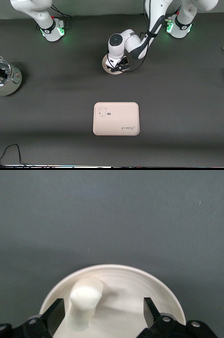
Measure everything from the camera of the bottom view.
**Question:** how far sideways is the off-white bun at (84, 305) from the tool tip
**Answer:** left 0.025m

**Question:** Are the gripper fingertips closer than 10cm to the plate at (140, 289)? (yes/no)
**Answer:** yes

